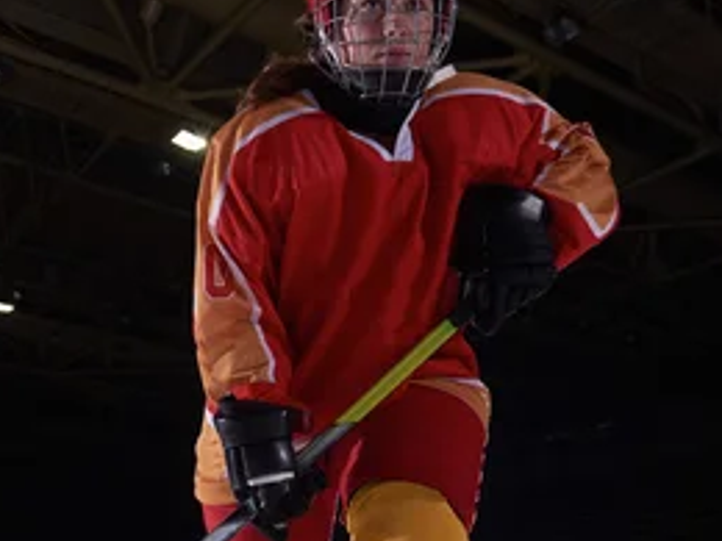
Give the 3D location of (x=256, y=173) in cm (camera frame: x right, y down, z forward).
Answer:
(-17, -16, 169)

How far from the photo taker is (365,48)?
1.69 metres

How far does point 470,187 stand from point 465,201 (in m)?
0.03

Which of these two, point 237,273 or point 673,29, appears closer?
point 237,273

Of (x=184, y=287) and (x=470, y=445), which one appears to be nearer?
(x=470, y=445)

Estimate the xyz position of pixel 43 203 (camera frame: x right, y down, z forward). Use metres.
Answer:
(-2.97, -0.64, 9.27)

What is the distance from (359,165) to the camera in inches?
67.3

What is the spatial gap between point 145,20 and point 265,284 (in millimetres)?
5864

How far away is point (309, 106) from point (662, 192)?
8445 millimetres

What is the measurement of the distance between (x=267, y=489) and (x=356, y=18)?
2.53 ft

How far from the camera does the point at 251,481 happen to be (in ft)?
4.88

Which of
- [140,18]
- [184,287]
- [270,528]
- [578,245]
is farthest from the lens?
[184,287]

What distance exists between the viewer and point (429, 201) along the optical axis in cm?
179

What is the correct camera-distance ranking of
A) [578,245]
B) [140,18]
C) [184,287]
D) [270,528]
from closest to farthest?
1. [270,528]
2. [578,245]
3. [140,18]
4. [184,287]

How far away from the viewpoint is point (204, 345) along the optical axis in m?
1.63

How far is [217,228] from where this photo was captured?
169cm

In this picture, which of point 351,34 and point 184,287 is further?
point 184,287

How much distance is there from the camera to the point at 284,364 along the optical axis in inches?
64.0

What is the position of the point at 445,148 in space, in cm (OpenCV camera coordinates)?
(14, -20, 179)

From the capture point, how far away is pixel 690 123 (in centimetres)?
831

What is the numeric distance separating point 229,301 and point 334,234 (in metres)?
0.22

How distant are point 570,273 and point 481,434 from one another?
10204 mm

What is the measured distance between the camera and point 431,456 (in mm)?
1650
